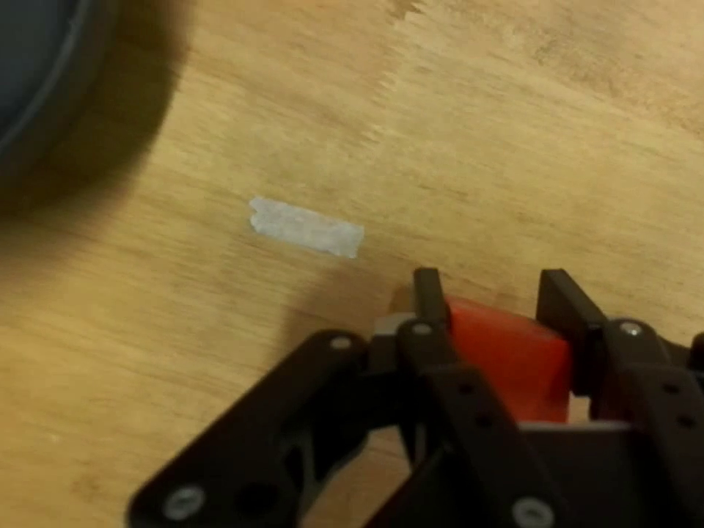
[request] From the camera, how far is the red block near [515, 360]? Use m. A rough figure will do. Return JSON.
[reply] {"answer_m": 0.14}
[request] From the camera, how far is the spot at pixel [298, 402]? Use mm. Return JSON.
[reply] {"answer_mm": 100}
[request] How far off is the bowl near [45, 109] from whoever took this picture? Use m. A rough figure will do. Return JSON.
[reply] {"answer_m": 0.13}
